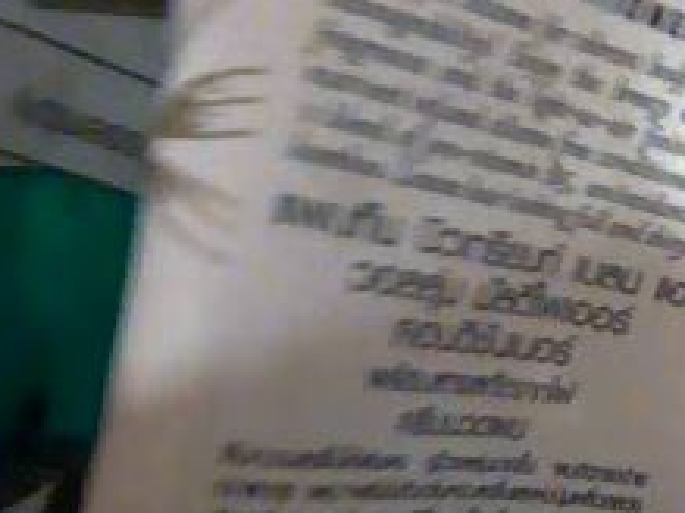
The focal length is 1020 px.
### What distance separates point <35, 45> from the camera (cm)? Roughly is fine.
7 cm

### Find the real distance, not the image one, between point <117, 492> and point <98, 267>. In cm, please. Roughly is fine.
2 cm

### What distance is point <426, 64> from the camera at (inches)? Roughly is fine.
3 in

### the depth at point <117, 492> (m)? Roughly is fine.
0.07 m

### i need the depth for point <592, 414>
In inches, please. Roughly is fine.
3 in

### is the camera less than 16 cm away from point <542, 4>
yes

